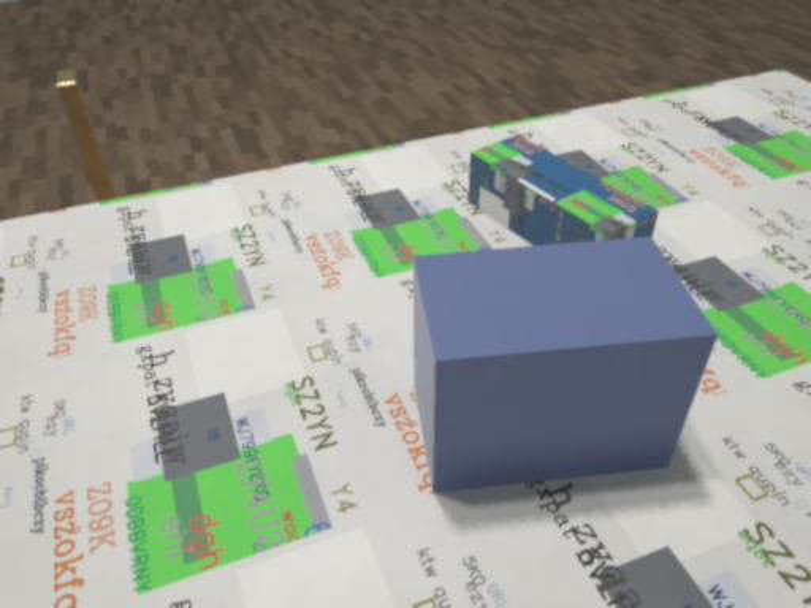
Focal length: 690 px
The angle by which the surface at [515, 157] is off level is 0°.
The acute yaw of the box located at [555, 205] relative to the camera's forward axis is 34°.
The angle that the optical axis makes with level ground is 40°.
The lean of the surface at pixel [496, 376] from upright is 0°.
